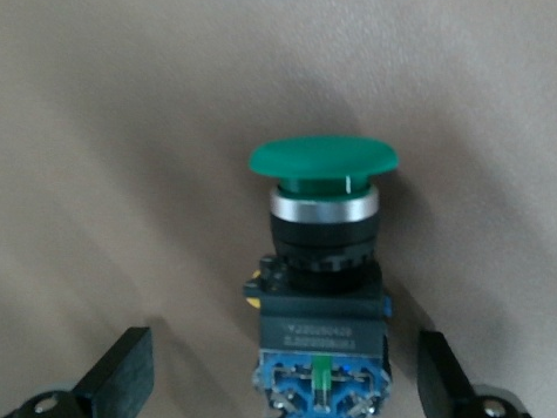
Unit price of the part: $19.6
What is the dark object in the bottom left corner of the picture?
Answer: A gripper finger
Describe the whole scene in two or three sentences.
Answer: A push button switch with a green mushroom-shaped cap, a silver ring and a black body lies on a plain beige-grey surface. Its lower end shows a blue contact block with a green part in the middle. Two dark gripper fingers reach in from the bottom left and bottom right.
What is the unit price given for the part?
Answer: $19.6
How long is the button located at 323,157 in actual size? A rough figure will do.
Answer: 4 cm.
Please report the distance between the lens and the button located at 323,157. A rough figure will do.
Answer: 11 cm.
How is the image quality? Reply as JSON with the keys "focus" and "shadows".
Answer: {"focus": "slightly soft", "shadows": "soft shadows on the surface"}
